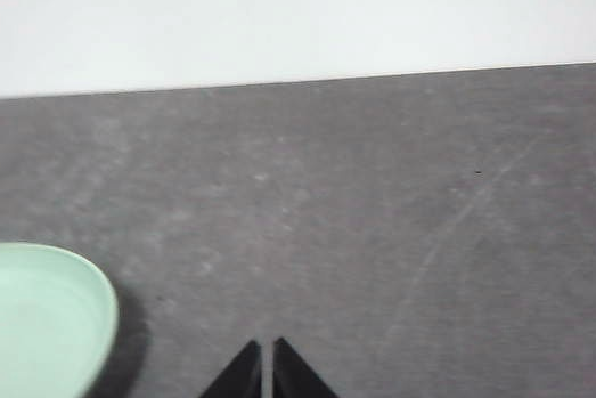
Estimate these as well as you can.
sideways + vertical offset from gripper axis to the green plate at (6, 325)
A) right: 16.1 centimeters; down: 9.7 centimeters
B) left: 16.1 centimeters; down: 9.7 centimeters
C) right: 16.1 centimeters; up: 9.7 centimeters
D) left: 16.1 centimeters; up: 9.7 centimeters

B)

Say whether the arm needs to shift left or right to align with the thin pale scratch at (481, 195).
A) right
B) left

A)

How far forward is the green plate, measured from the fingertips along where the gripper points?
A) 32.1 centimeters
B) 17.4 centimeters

B)

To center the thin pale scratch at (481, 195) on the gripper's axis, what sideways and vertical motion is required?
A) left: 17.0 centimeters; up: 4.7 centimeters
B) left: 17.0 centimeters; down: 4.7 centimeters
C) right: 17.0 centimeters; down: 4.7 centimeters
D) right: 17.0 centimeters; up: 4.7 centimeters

C)

